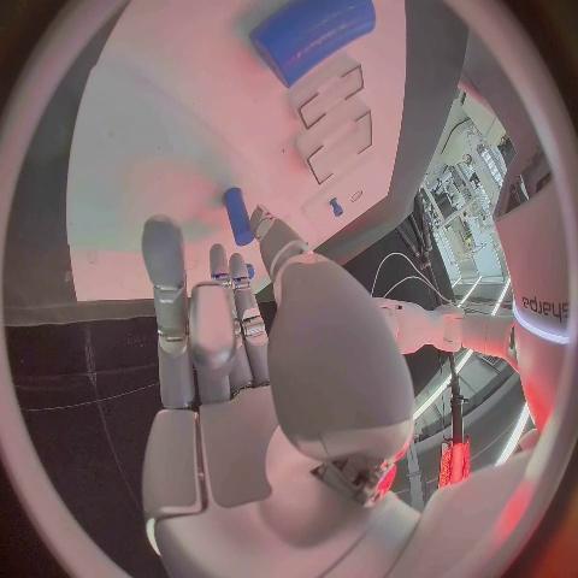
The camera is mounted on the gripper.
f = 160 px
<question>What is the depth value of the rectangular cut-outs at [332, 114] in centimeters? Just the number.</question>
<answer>9.5</answer>
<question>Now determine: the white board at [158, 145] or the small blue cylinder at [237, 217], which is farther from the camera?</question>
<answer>small blue cylinder</answer>
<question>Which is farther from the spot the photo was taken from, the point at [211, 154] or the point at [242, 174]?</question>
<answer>point at [242, 174]</answer>
